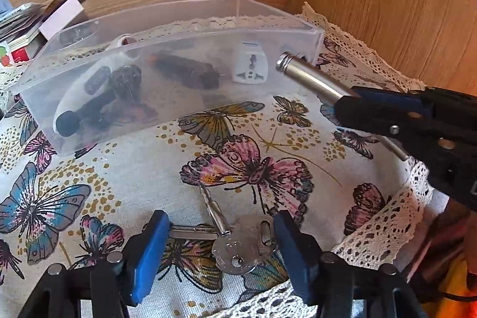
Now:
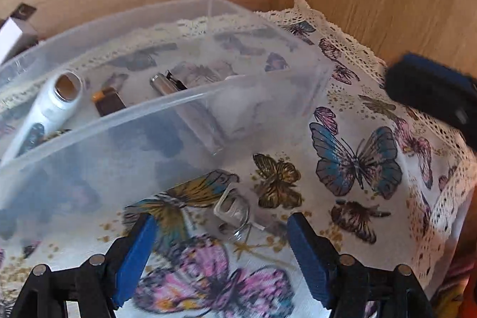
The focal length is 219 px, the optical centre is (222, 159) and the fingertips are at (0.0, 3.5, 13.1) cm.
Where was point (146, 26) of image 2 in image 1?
[184, 19]
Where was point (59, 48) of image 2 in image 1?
[112, 26]
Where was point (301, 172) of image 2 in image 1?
[308, 109]
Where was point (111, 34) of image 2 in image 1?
[156, 20]
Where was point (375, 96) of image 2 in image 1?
[369, 77]
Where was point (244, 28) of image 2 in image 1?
[262, 21]
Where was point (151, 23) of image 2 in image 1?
[188, 17]
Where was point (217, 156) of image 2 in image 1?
[246, 93]
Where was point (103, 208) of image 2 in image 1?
[159, 120]
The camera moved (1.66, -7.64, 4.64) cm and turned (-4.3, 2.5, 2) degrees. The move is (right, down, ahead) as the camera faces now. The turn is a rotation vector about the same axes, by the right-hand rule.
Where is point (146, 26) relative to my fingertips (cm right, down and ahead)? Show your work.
In image 1: (184, 19)
Lens distortion: too large to triangulate
Estimated depth ≈ 18.8 cm
Right of the camera ≈ -7.9 cm
Down from the camera ≈ -14.0 cm
From the fingertips = (right, down, depth) - fingertips = (-7.9, -14.0, 18.8) - (0.0, 3.5, 13.1) = (-7.9, -17.5, 5.7) cm
Would closing now pinch that exact spot? no
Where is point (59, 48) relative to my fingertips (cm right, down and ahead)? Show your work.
In image 1: (112, 26)
Lens distortion: too large to triangulate
Estimated depth ≈ 15.2 cm
Right of the camera ≈ -16.4 cm
Down from the camera ≈ -11.2 cm
From the fingertips = (right, down, depth) - fingertips = (-16.4, -11.2, 15.2) - (0.0, 3.5, 13.1) = (-16.4, -14.7, 2.1) cm
Would closing now pinch that exact spot? no
